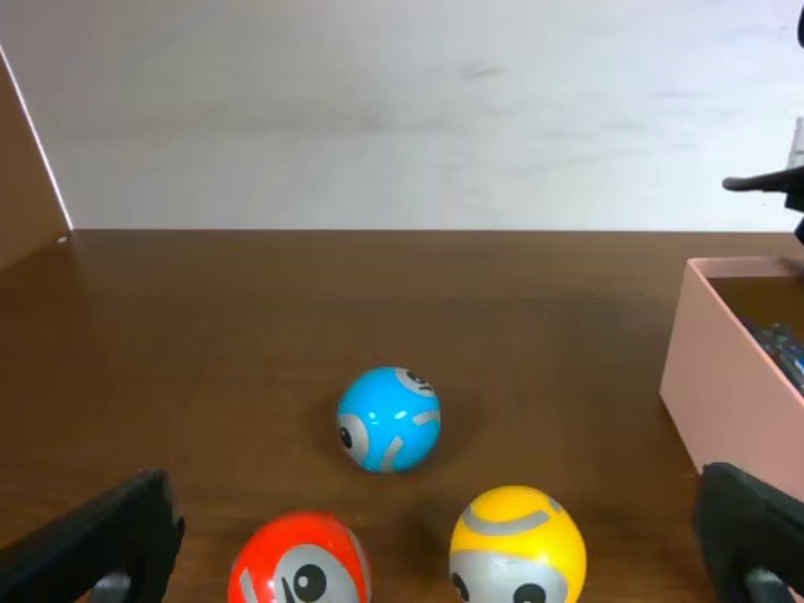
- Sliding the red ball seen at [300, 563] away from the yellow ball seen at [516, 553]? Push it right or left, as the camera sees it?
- Left.
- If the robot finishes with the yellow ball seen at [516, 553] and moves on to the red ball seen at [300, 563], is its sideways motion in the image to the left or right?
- Left.
